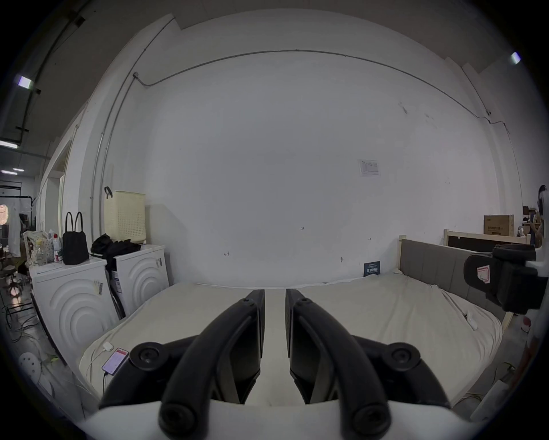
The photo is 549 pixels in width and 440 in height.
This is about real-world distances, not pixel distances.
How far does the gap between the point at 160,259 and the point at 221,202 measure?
0.762 m

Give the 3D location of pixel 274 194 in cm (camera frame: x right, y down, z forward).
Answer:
(-0.5, -21.8, 132.3)

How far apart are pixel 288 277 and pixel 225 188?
3.069ft

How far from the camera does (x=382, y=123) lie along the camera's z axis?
1.259m

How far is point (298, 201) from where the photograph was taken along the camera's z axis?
1314 millimetres

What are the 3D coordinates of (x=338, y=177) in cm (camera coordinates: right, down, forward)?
(54.5, -37.3, 129.7)

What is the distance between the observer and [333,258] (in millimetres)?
1299

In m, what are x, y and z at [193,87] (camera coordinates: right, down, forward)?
(-0.990, -1.613, 1.371)

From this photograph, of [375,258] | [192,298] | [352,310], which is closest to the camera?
[352,310]

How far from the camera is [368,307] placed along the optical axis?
29.86 inches

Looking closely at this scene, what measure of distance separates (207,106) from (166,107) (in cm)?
65.2

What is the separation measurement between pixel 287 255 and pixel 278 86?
168.3cm

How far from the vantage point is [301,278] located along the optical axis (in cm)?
130.8

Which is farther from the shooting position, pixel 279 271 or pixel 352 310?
pixel 279 271

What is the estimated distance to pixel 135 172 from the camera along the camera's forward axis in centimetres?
141.6

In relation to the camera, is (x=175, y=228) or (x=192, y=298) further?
(x=175, y=228)

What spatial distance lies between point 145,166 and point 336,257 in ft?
7.298

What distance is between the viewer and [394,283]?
38.02 inches

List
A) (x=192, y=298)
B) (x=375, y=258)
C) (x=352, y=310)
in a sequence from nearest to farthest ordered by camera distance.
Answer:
(x=352, y=310)
(x=192, y=298)
(x=375, y=258)

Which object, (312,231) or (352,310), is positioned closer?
(352,310)

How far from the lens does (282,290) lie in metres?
1.162

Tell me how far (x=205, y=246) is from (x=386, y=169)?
6.048 ft

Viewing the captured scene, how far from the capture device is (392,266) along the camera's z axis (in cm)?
124.7
